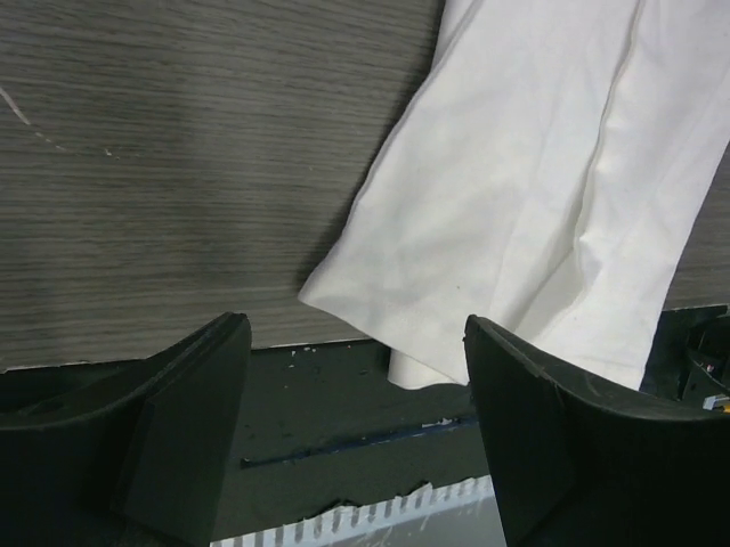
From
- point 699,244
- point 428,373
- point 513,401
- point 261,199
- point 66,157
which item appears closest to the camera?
point 513,401

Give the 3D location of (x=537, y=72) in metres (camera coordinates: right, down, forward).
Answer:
(0.083, -0.099, 0.215)

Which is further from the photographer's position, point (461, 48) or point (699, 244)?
point (699, 244)

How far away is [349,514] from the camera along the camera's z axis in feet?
0.829

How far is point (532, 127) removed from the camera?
0.730 ft

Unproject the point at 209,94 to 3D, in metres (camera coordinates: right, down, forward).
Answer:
(-0.059, -0.068, 0.167)

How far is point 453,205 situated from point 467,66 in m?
0.062

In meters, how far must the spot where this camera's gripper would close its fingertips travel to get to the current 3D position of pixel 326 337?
0.072

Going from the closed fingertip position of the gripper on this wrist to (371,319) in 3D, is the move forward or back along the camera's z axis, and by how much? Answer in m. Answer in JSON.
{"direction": "forward", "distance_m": 0.061}

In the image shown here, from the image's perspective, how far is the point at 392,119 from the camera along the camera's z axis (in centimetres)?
20.0

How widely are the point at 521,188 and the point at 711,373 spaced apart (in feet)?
0.893

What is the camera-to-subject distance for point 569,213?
0.252 metres

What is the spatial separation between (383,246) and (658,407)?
0.138 metres

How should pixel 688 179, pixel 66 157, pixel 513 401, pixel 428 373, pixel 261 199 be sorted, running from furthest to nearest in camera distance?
pixel 688 179, pixel 428 373, pixel 261 199, pixel 66 157, pixel 513 401

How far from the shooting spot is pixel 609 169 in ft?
0.820

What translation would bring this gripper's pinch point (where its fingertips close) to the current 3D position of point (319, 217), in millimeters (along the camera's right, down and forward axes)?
(-17, -44, 50)

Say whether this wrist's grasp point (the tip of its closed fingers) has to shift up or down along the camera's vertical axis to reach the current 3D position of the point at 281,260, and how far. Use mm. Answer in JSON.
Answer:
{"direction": "up", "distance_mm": 25}

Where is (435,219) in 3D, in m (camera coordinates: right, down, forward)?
(0.033, -0.027, 0.214)

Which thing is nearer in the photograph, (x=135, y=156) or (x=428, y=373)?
(x=135, y=156)

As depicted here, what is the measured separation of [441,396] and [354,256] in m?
0.112

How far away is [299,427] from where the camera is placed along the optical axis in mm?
225

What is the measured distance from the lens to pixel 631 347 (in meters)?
0.302

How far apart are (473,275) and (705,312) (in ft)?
0.841

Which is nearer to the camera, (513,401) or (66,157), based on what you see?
(513,401)

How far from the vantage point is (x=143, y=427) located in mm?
77

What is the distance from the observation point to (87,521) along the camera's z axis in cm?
6.5

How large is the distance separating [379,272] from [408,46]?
100mm
